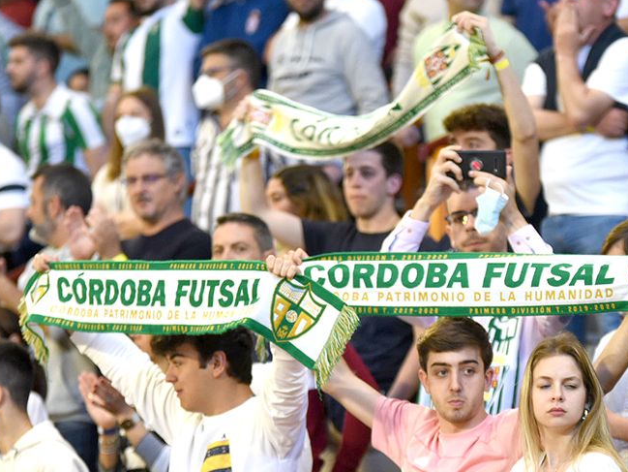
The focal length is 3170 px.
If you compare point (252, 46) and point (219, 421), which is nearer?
point (219, 421)

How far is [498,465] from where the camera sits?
9.60 m

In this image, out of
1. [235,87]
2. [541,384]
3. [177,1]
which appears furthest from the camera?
[177,1]

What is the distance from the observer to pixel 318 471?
12.0 m

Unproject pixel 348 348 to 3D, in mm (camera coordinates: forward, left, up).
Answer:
(11191, -123, -396)

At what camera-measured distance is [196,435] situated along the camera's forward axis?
33.3ft

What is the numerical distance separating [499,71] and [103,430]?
6.59 ft

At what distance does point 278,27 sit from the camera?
19273 mm

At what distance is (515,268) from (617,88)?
3.49 m

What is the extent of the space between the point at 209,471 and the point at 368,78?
7329mm

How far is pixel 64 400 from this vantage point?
13931 millimetres

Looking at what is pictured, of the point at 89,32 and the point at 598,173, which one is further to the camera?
the point at 89,32

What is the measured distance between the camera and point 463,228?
10813 mm

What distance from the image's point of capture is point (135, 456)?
1194 centimetres

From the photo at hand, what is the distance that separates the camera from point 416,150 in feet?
55.8

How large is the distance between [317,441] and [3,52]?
37.7 feet

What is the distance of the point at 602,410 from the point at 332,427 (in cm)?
380

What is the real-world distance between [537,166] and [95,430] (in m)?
2.63

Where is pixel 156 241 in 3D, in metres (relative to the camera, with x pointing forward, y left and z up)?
(13.88, 0.69, -0.03)

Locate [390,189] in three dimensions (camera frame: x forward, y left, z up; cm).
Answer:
(1334, -32, 20)

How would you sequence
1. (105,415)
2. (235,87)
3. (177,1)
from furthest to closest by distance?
(177,1) > (235,87) > (105,415)

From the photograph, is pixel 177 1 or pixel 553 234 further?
pixel 177 1

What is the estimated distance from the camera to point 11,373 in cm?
1184
